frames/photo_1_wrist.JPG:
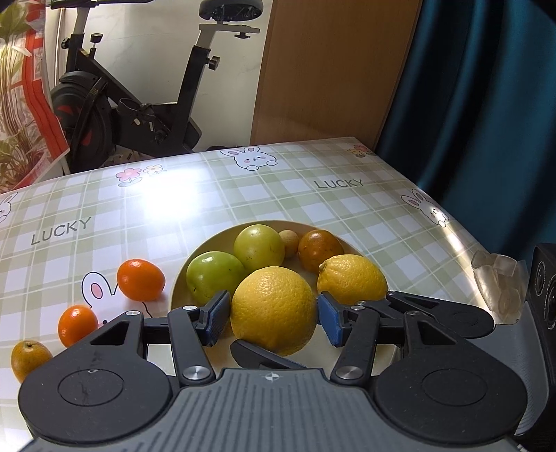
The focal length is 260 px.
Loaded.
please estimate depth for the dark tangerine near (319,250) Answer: 235 millimetres
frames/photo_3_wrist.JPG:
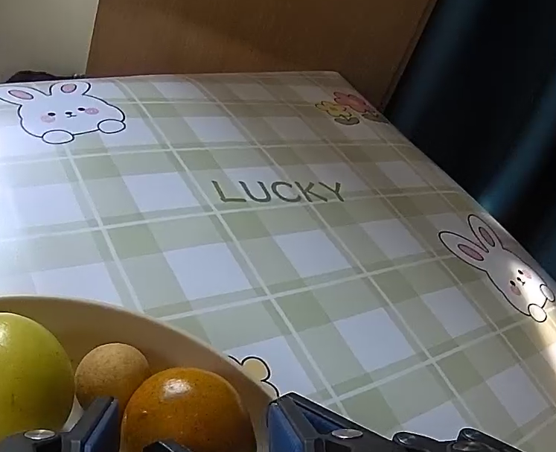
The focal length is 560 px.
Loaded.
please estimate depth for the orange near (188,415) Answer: 158 millimetres
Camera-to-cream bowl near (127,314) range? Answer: 196 millimetres
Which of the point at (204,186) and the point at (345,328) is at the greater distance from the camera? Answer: the point at (204,186)
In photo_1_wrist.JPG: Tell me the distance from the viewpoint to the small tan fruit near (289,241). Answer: 251 millimetres
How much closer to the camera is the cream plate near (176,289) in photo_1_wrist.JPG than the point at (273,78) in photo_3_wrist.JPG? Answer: 302 millimetres
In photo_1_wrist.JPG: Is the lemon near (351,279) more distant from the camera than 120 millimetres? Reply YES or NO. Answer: YES
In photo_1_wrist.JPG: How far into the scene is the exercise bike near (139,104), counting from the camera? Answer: 722 millimetres
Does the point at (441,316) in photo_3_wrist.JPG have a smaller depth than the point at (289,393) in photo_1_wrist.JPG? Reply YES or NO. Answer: NO
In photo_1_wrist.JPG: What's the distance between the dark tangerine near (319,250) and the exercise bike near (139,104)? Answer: 832 millimetres
